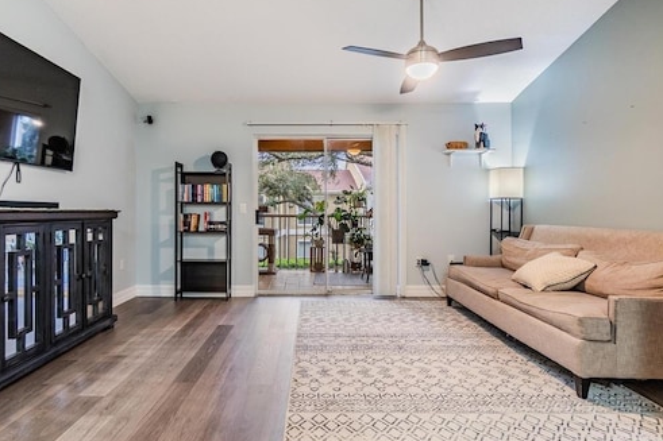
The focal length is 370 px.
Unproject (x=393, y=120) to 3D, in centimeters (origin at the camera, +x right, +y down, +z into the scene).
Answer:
(80, -130, 490)

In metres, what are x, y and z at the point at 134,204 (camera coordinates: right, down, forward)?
(-2.57, -0.21, 4.68)

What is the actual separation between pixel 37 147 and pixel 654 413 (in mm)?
4333

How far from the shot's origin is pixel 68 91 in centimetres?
312

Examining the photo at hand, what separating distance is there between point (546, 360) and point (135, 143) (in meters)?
4.96

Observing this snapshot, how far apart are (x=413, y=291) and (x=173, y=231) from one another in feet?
10.6

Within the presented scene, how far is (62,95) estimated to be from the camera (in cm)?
305

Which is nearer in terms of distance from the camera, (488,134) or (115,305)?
(115,305)

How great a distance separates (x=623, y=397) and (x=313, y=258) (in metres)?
5.25

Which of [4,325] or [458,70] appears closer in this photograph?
[4,325]

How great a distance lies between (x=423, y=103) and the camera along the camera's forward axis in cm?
492

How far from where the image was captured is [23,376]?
2.19 metres

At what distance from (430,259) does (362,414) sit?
3.28 metres

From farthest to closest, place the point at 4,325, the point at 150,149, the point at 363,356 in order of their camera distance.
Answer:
the point at 150,149 → the point at 363,356 → the point at 4,325

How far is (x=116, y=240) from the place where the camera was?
425 centimetres

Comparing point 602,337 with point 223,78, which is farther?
point 223,78

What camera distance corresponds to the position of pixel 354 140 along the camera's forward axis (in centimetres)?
544

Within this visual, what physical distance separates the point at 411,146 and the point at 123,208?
12.2ft

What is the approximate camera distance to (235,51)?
380 cm

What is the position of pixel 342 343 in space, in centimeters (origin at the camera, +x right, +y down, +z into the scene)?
(8, 100, 300)

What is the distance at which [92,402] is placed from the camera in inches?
75.8

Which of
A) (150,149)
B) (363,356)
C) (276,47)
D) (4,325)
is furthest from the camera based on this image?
(150,149)

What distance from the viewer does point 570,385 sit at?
230 cm
